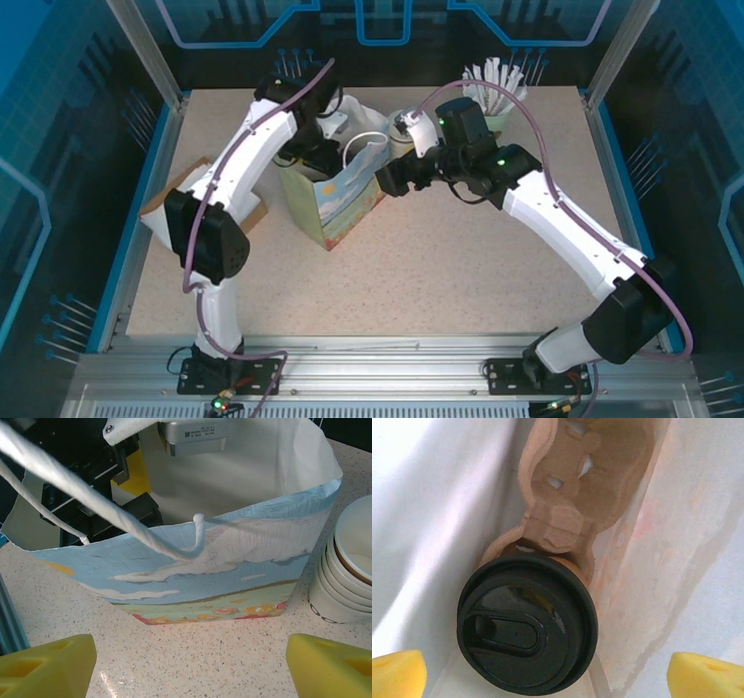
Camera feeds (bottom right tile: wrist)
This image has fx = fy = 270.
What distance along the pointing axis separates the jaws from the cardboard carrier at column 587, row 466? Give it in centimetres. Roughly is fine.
approximately 19 cm

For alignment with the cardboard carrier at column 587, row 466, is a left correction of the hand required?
no

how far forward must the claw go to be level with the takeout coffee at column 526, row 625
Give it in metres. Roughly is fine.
approximately 0.05 m

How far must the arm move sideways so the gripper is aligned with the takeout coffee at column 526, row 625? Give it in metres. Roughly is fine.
left 0.01 m

